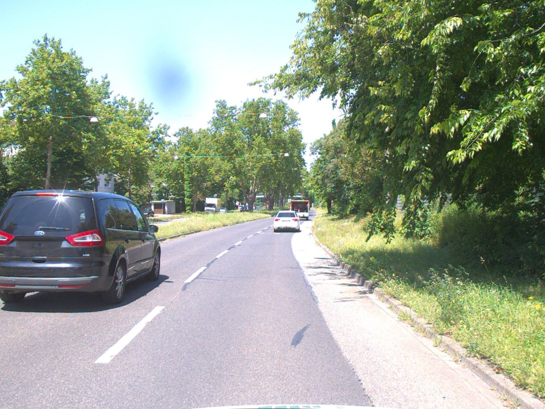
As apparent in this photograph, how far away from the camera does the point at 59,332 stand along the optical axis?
682 cm

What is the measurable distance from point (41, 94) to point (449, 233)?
33.7 metres

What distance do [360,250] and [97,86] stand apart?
145ft

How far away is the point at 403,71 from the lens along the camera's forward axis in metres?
8.15

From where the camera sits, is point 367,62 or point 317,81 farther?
point 317,81

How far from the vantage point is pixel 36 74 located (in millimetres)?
41187

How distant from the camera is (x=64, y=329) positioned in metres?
6.96

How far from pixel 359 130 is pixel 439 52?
15.6 ft

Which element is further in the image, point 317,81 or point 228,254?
point 228,254

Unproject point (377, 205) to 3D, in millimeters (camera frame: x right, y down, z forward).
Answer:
(2663, 30, 13881)

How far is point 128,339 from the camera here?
6.44m

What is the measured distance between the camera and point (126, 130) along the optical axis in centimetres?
5942

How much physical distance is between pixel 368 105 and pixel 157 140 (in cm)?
5742

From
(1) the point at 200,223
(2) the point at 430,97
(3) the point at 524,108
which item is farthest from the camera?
(1) the point at 200,223

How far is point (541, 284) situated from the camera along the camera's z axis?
9819mm

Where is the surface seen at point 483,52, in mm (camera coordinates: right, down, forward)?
(2876, -1972, 7490)

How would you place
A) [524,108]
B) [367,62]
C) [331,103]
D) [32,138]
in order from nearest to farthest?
[524,108], [367,62], [331,103], [32,138]

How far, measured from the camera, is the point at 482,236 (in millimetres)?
12272

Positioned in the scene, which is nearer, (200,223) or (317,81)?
(317,81)

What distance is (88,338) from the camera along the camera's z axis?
6.46 metres

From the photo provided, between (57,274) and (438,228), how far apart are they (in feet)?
43.6

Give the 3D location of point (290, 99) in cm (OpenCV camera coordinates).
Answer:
(48, -261, 1429)

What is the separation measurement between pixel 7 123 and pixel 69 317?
40574mm
